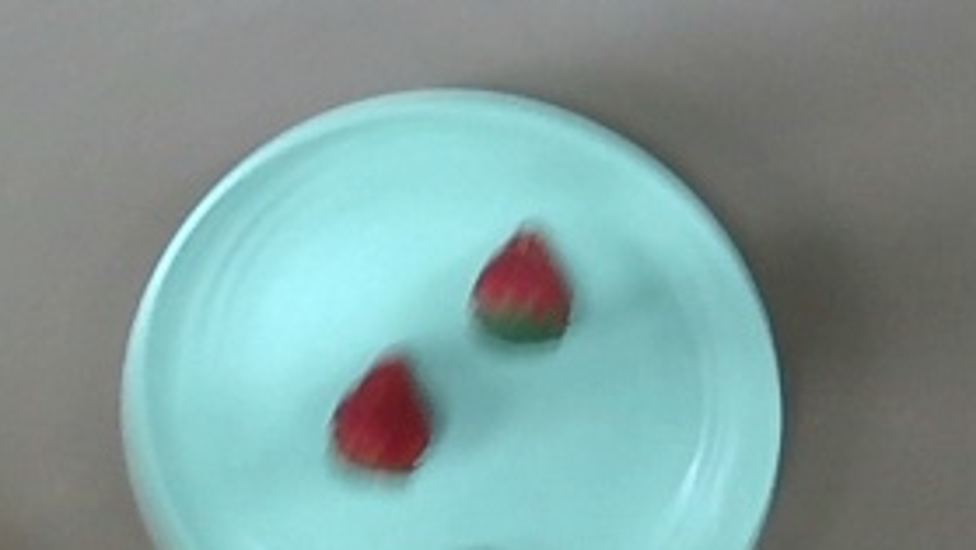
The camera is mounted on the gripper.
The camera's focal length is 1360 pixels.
Operator: If a camera's view just spans the round mint-green plate seen at x=603, y=460, would the red strawberry seen at x=386, y=429 at that same distance fit inside it too? Format: JSON
Robot: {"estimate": "yes"}
Operator: If the ratio of the length of the red strawberry seen at x=386, y=429 to the length of the round mint-green plate seen at x=603, y=460 were reported as less than 1, would that be an error? Format: JSON
Robot: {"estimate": "no"}
